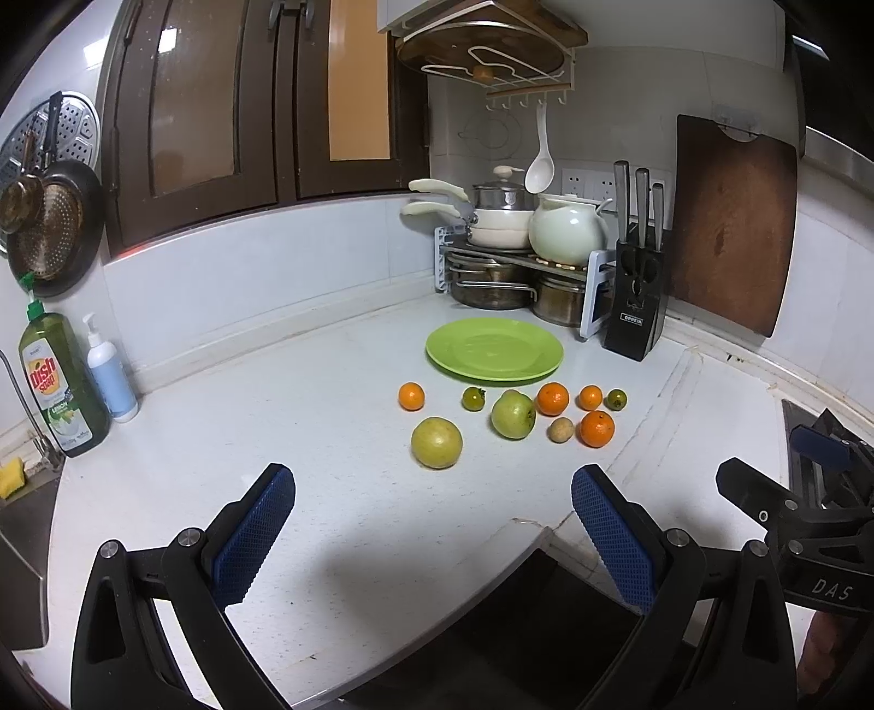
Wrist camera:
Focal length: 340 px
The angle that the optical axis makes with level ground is 28°.
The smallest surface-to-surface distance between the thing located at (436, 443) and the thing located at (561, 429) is 4.2 inches.
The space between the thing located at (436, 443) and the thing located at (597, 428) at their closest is 5.4 inches.
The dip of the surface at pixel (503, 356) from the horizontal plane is 1°.
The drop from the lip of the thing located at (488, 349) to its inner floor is 0.6 inches.
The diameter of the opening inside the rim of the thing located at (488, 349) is 7.6 inches.
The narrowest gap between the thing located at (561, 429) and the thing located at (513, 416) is 0.8 inches.
